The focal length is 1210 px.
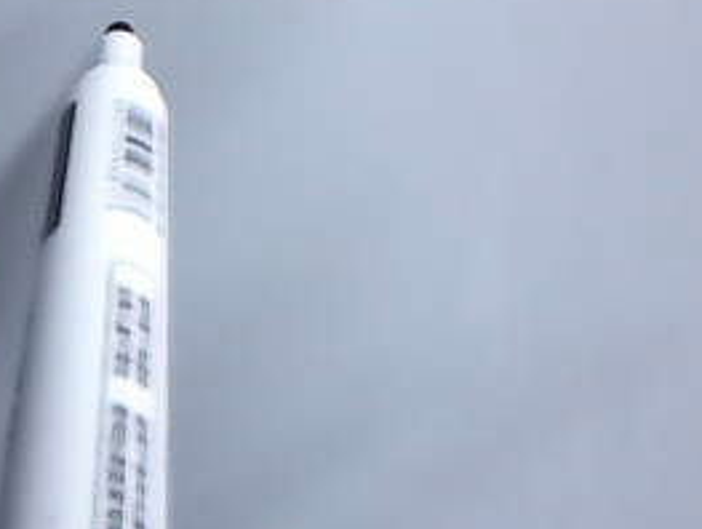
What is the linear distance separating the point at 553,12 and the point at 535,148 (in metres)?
0.03

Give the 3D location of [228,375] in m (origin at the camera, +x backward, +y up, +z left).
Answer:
(-0.257, -0.023, 0.026)

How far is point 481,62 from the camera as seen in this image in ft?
0.67

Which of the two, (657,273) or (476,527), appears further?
(476,527)

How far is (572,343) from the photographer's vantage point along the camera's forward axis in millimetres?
239

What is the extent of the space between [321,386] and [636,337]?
62mm

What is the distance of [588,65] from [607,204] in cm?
2.8

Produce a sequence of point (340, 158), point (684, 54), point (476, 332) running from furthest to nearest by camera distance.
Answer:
point (476, 332), point (340, 158), point (684, 54)

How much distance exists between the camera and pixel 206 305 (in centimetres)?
24.6

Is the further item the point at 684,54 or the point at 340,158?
the point at 340,158

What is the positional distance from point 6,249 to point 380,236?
78mm

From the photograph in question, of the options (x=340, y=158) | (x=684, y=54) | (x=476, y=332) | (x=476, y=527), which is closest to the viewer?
(x=684, y=54)

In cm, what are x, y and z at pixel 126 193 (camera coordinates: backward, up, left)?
(-13.9, 0.8, 2.6)

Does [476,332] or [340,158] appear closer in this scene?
[340,158]

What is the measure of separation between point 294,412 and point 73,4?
0.10 metres

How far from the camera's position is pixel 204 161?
0.737 ft

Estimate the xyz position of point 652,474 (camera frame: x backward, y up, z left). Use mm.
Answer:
(-256, -41, -59)

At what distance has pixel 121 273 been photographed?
127mm

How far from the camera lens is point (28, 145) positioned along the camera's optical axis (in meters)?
0.23

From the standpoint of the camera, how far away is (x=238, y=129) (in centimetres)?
21.9

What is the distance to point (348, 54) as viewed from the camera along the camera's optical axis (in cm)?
20.7

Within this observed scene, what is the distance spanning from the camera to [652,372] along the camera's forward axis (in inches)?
9.47

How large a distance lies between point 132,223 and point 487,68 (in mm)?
89
